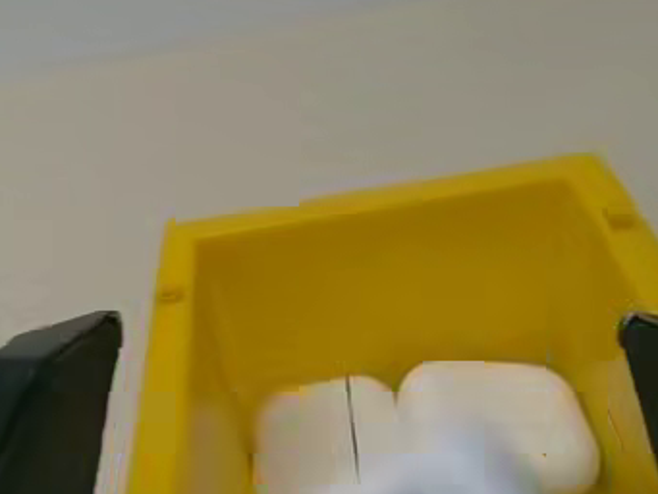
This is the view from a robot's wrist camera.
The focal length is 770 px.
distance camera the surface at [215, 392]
192 mm
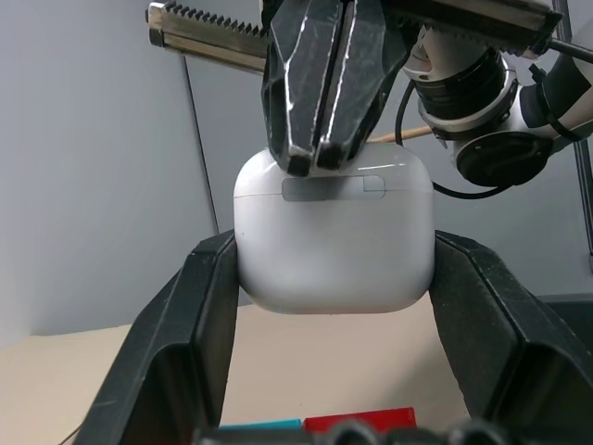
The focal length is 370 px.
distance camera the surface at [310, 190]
84 mm
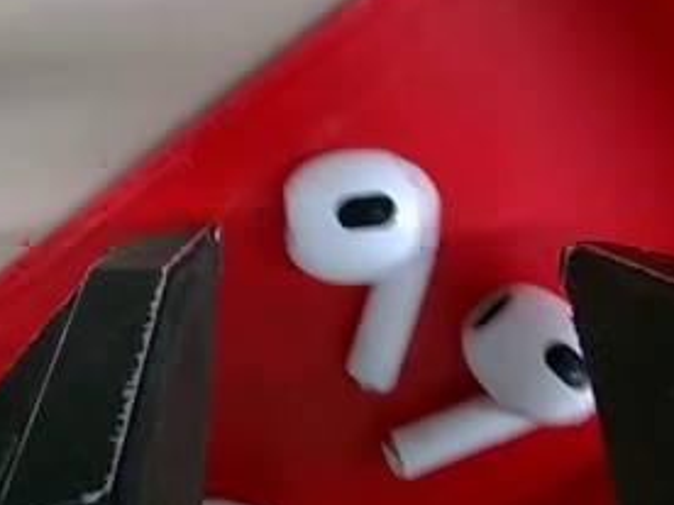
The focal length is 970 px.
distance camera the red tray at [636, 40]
105 mm
